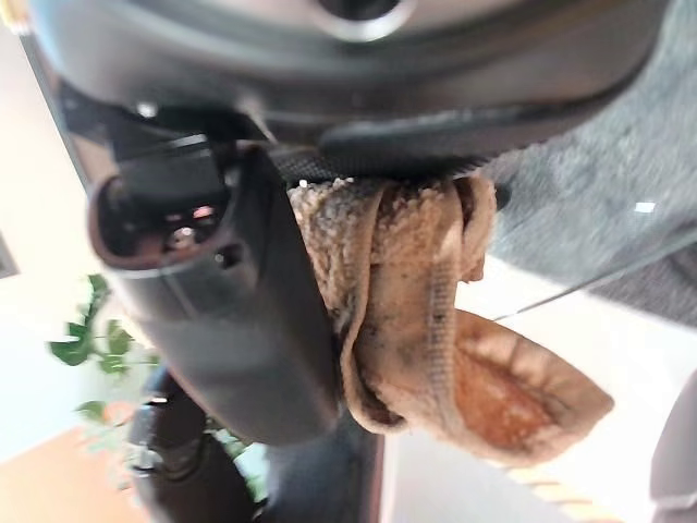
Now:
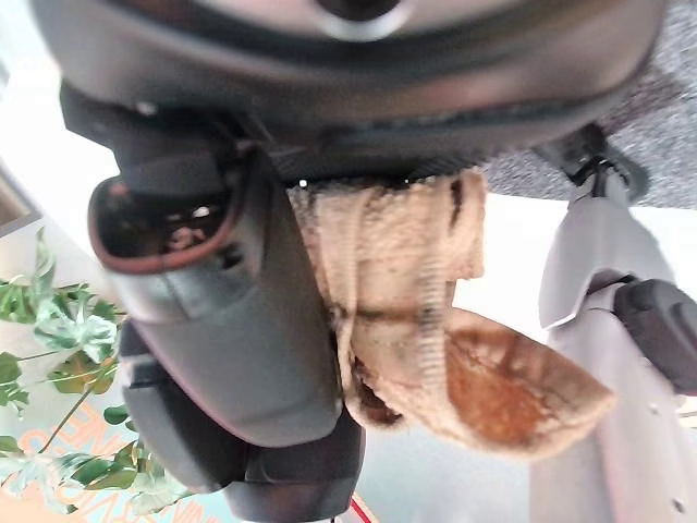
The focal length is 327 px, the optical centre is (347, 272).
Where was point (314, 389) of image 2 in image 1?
on the gripper
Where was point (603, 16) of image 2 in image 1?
on the gripper
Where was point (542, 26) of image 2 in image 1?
on the gripper
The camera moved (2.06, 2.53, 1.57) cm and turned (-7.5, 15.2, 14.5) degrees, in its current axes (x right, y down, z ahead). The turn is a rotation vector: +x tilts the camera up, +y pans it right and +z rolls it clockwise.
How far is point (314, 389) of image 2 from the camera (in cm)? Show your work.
Same point in image 1: it moves with the camera, so can't triangulate
Depth by eye ≈ 8.4 cm
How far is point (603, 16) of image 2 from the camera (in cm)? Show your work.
Same point in image 1: it moves with the camera, so can't triangulate
Depth by eye ≈ 4.0 cm
